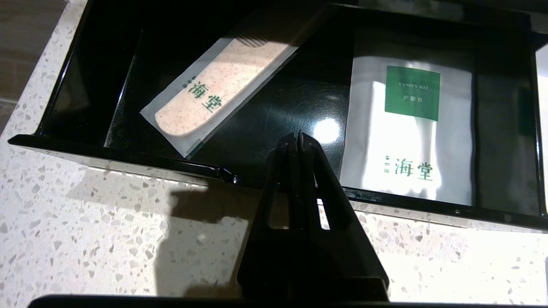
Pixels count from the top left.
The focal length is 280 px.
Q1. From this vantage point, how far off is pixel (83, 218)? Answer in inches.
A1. 6.0 inches

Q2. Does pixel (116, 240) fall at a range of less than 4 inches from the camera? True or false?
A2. False

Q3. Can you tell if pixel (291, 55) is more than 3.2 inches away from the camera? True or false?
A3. True

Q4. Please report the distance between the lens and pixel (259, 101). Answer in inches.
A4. 6.3 inches

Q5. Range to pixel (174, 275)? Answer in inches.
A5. 5.7 inches

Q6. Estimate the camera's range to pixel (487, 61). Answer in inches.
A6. 5.9 inches

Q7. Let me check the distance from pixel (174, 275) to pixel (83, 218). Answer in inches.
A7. 2.4 inches

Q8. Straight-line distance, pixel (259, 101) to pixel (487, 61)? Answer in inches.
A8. 4.9 inches

